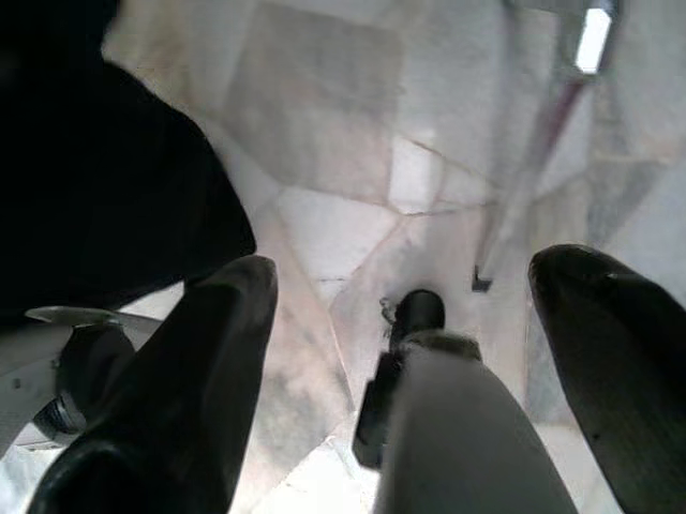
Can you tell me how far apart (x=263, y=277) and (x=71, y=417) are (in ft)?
0.97

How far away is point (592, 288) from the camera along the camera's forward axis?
77mm

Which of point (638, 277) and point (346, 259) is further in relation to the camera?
point (346, 259)

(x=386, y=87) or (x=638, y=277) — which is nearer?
(x=638, y=277)

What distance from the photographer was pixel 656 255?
58.8 centimetres

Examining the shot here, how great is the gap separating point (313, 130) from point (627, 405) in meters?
0.61

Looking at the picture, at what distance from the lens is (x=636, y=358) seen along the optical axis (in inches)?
2.54

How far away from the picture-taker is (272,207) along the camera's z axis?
65.2 cm

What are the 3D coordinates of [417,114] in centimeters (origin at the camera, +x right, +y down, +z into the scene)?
(10.6, -19.7, 61.9)

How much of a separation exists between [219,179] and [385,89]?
27.4 centimetres

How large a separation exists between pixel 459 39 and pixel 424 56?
0.05m

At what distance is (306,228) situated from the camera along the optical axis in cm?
64.6

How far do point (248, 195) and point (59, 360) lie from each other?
389 mm

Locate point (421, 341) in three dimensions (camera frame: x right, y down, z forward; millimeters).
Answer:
(61, 69, 337)

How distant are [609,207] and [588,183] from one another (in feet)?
0.14

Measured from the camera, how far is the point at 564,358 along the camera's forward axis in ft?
0.28

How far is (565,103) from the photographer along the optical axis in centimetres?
32.8

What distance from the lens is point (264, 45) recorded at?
2.131 feet

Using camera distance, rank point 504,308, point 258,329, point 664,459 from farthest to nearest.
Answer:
point 504,308 > point 258,329 > point 664,459

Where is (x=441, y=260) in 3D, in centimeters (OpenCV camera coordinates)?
(13.9, 1.2, 62.0)

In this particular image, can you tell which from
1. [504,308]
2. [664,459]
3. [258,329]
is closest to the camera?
[664,459]

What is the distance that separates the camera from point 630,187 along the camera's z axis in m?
0.59

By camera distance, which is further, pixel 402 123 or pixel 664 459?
pixel 402 123
